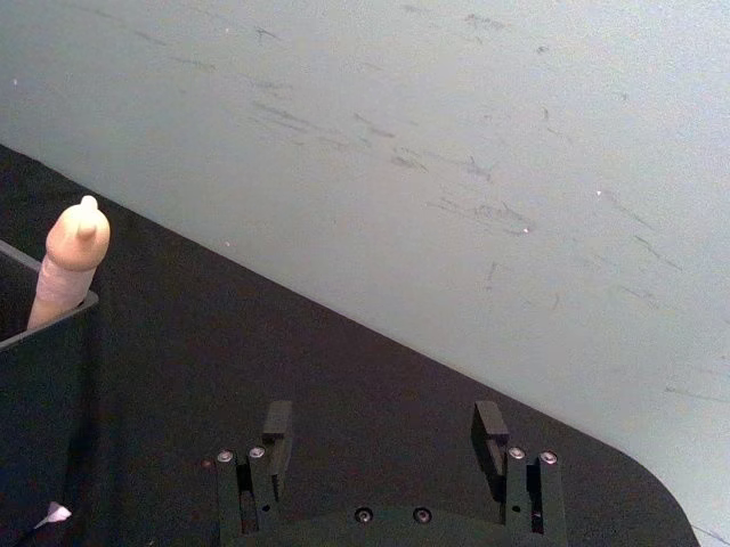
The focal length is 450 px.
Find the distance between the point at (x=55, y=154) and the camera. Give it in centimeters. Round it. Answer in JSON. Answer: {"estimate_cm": 50}
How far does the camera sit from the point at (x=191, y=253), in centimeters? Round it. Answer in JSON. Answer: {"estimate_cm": 45}
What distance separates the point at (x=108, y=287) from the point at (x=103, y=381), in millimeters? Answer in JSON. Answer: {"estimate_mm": 99}
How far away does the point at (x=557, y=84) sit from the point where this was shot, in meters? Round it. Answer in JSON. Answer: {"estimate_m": 0.34}
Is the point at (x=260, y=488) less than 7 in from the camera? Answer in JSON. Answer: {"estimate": true}
